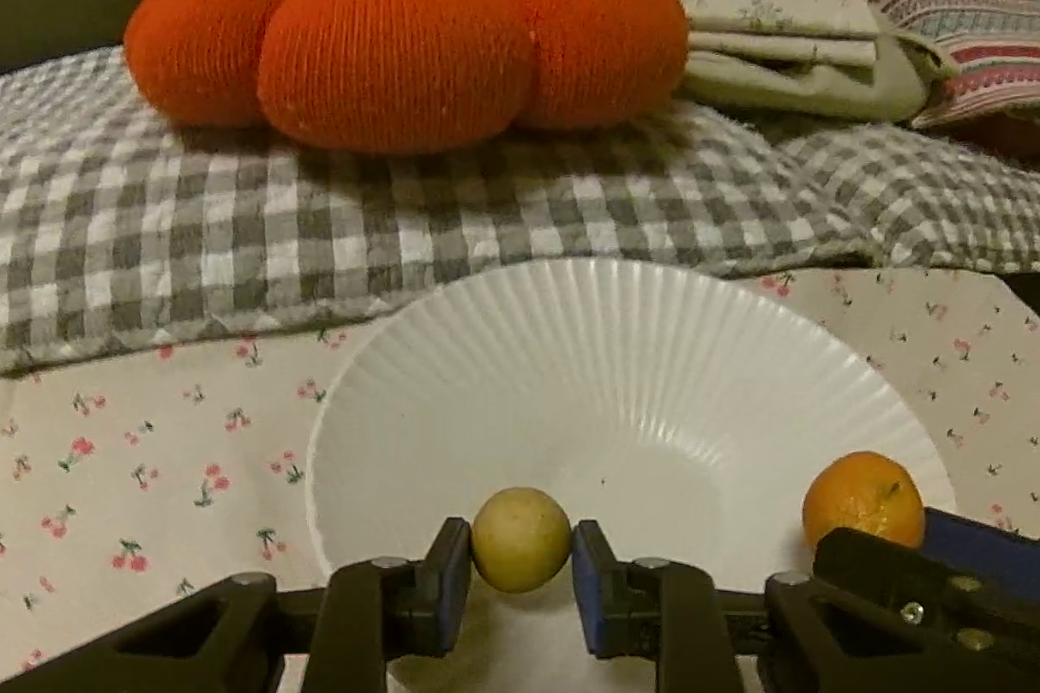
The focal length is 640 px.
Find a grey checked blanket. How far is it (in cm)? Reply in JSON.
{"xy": [85, 231], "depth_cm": 24.9}
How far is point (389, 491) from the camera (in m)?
0.186
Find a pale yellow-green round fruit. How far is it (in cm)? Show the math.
Location: (519, 528)
Opposite edges: (521, 487), (521, 593)
Apparent size = 593 − 487 = 106 px
Physical size ≈ 2.5 cm
Distance from the camera = focal length × physical size ÷ apparent size = 640 × 2.5 ÷ 106 = 15.1 cm
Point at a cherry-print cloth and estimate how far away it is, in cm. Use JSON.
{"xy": [23, 517], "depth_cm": 18.9}
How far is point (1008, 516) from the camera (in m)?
0.222
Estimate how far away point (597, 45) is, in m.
0.279
